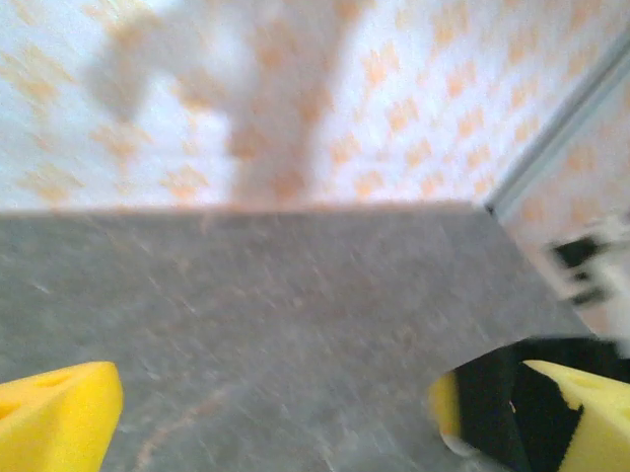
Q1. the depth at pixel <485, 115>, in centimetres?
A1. 63.3

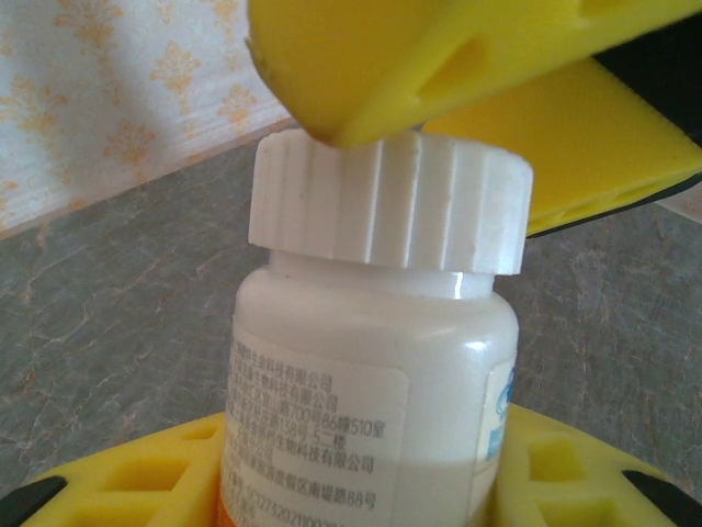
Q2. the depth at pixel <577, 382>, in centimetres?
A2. 33.6

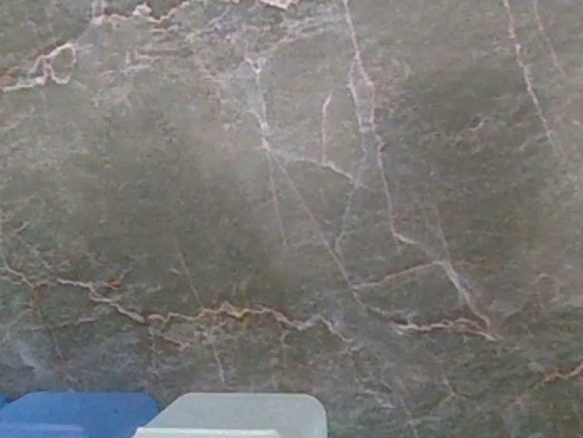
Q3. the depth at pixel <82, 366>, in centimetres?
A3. 11.5

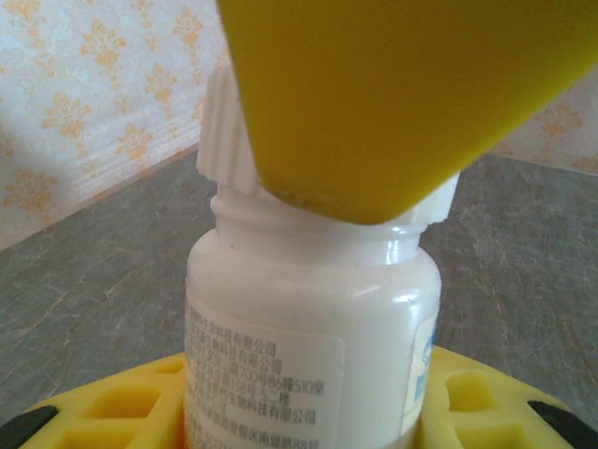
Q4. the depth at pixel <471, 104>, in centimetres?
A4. 3.1

